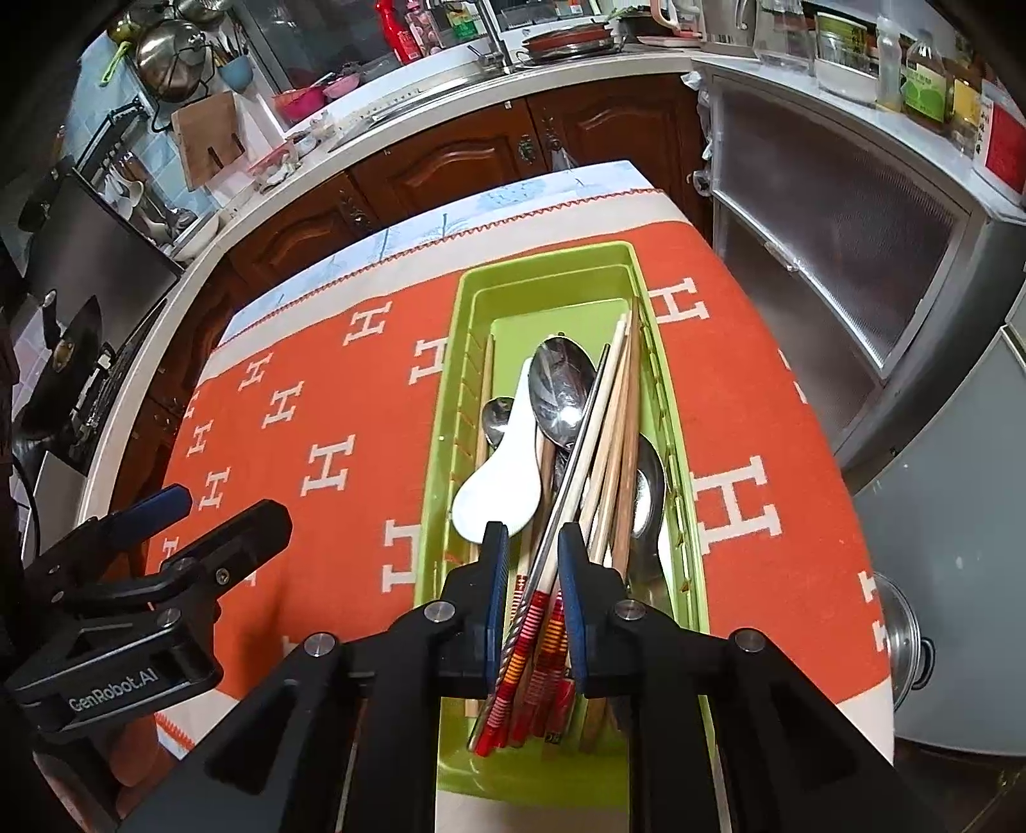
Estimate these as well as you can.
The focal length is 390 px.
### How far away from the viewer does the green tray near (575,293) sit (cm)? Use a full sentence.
The green tray near (575,293) appears at a camera distance of 26.8 cm.

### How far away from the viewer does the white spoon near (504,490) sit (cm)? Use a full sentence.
The white spoon near (504,490) appears at a camera distance of 19.3 cm.

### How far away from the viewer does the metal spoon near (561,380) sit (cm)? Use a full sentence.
The metal spoon near (561,380) appears at a camera distance of 21.0 cm.

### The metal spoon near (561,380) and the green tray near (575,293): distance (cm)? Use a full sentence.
Measured point to point, the metal spoon near (561,380) and the green tray near (575,293) are 9.4 cm apart.

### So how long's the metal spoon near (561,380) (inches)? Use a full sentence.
The span of the metal spoon near (561,380) along its longest direction is 2.1 in.

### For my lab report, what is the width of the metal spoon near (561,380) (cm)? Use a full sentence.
To grasp the metal spoon near (561,380), the gripper must open about 3.4 cm.

